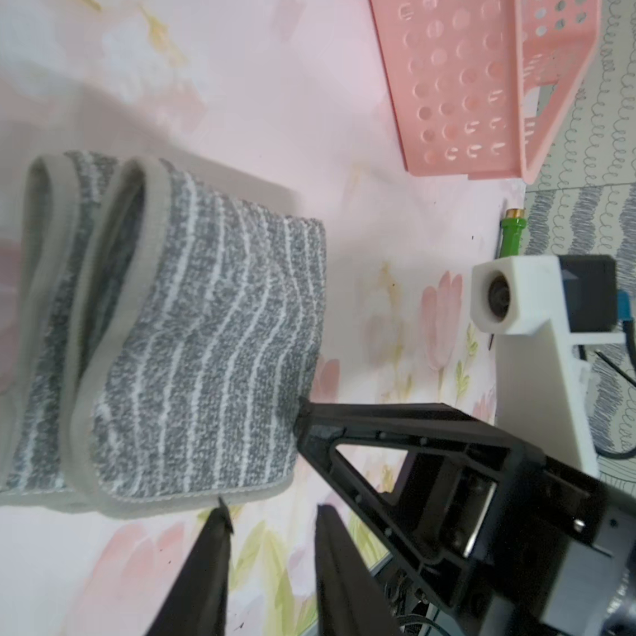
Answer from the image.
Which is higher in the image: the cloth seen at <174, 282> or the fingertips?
the cloth seen at <174, 282>
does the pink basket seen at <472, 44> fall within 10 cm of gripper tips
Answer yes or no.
no
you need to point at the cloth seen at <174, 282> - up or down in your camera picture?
up
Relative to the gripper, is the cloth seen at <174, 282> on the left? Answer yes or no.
yes
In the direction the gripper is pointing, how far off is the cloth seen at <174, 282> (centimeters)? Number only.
4.6
